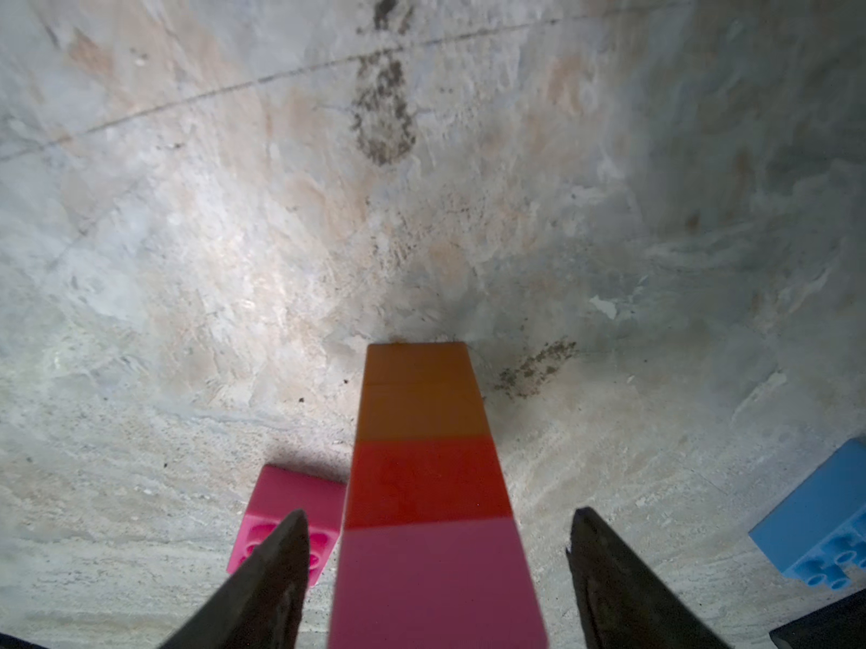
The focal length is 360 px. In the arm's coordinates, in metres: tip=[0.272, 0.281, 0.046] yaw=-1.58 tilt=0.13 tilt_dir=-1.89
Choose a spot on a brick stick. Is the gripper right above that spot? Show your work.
Brick stick: pixel (422, 421)
Going straight down, the gripper lands at: (422, 415)
Offset right in the image: about -0.002 m
Offset up in the image: about 0.027 m
Image right, in the arm's axes = (cos(yaw), sin(yaw)) = (cos(-1.58), sin(-1.58)) = (-0.009, -1.000)
Image up, in the arm's axes = (-sin(yaw), cos(yaw)) = (1.000, -0.009)
Move = offset right * image right + offset up * image up = -0.002 * (-0.009, -1.000) + 0.027 * (1.000, -0.009) = (0.027, 0.002) m
Goal = tip + move = (0.272, 0.281) + (0.027, 0.002) = (0.299, 0.283) m
Length of the move = sqrt(0.027^2 + 0.002^2) = 0.027 m
Lined up (within 0.02 m)? 0.027 >= 0.02, so no
